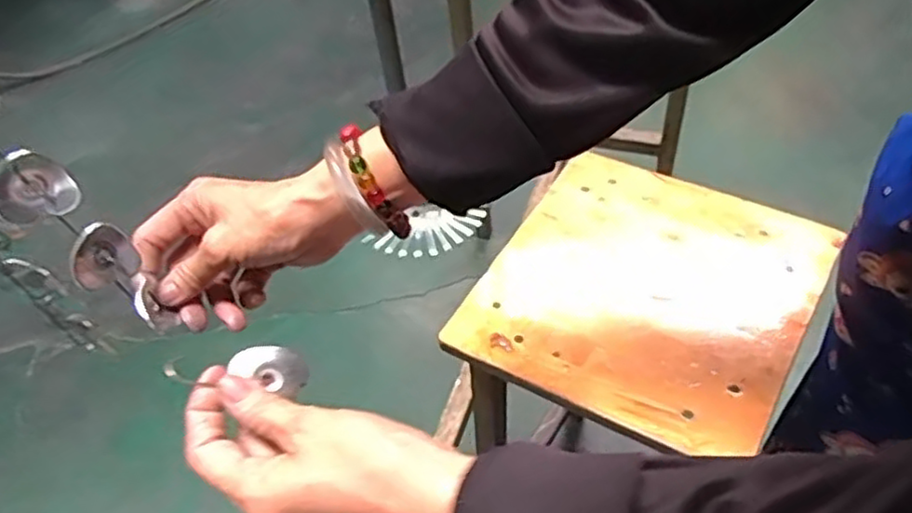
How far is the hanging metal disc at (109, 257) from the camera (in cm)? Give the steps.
Edges: (69, 259), (140, 259)
Physical span ≈ 3.7 cm
Apparent span = 140 - 69 = 71 px
Focal length ≈ 690 px
Depth = focal length * physical span / apparent span = 690 * 3.7 / 71 = 36.0 cm
